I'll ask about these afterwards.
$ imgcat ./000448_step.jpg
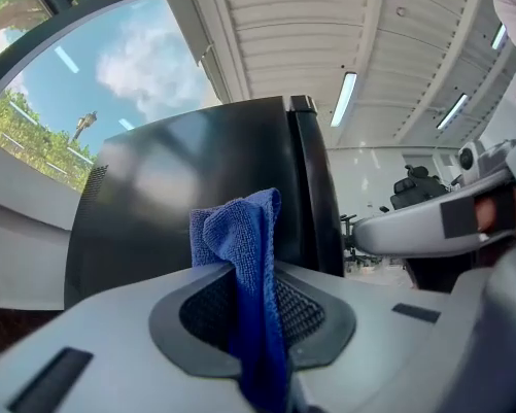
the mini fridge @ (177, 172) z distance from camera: 157 millimeters
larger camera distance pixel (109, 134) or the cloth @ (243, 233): pixel (109, 134)
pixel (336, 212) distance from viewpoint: 129 millimeters
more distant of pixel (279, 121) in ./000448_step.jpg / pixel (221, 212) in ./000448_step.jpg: pixel (279, 121) in ./000448_step.jpg
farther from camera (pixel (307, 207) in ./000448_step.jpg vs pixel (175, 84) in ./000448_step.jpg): pixel (175, 84) in ./000448_step.jpg
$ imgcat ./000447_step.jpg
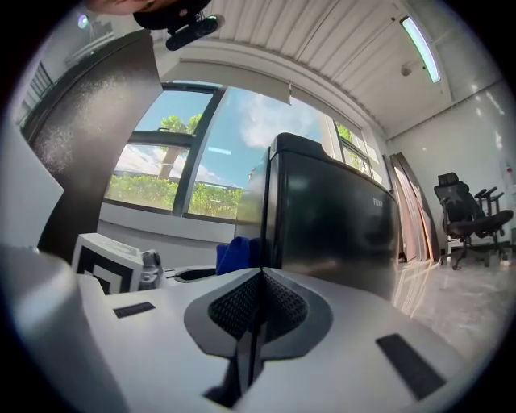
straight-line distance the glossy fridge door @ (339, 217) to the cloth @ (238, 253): 145 millimeters
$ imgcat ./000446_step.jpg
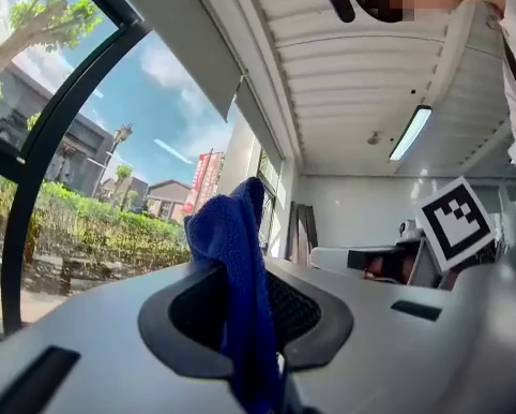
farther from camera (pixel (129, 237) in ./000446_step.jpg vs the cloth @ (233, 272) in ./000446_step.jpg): pixel (129, 237) in ./000446_step.jpg
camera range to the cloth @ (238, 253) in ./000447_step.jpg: 157 millimeters
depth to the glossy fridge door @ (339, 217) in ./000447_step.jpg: 146 millimeters
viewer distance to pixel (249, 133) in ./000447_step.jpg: 1101 millimeters
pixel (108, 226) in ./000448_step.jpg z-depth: 155 millimeters
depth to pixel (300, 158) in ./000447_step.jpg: 142 millimeters
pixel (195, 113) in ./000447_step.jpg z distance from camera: 960 millimeters
